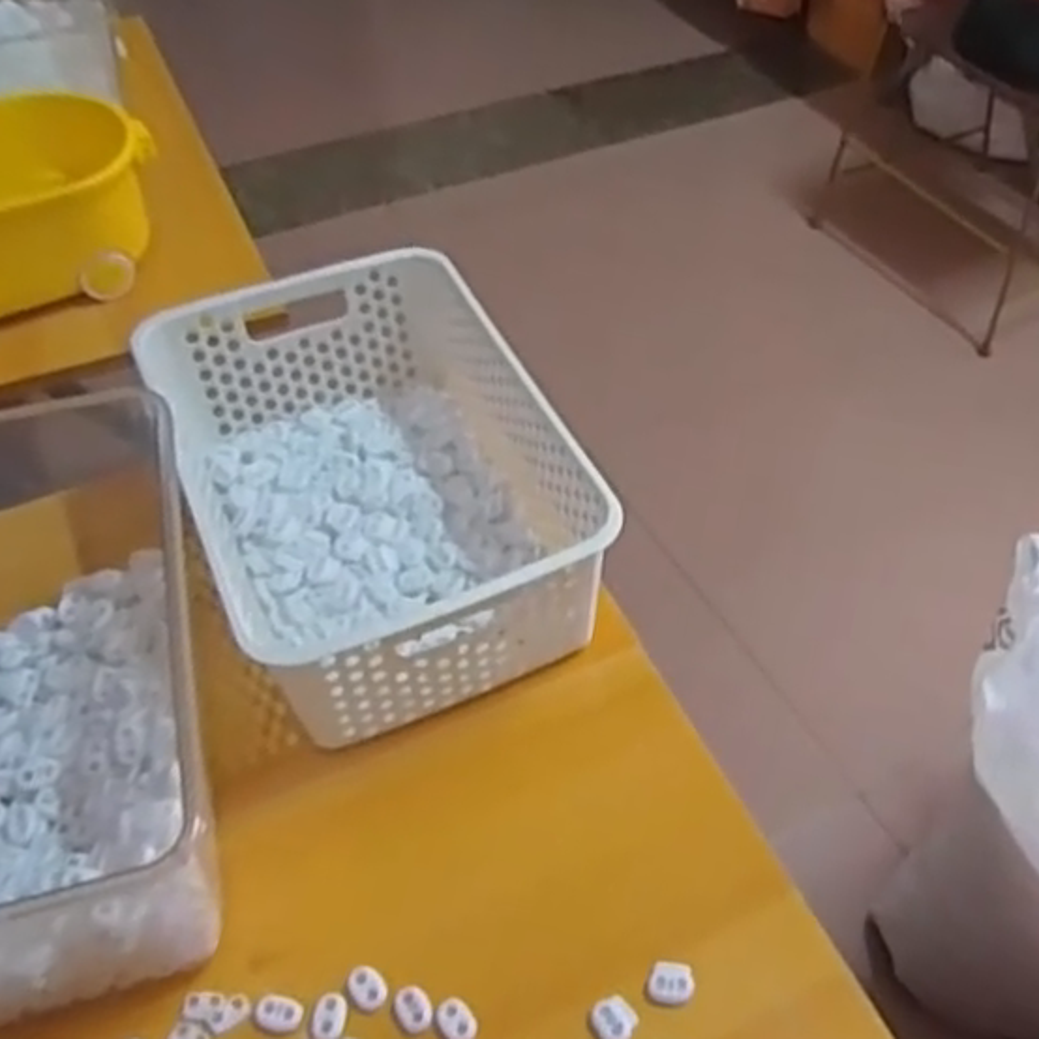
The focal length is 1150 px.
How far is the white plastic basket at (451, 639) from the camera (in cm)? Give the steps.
Endpoints: (316, 268), (474, 697)
Actual size ≈ 28.4 cm
Size in the image = √((474 - 316)² + (697 - 268)²) = 457 px
Distance from the camera = focal length · actual size / size in the image = 1150 · 28.4 / 457 = 71.5 cm
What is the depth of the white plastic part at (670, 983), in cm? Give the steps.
Endpoints: (645, 984), (695, 984)
Actual size ≈ 2.5 cm
Size in the image = 695 - 645 = 50 px
Distance from the camera = focal length · actual size / size in the image = 1150 · 2.5 / 50 = 57.5 cm
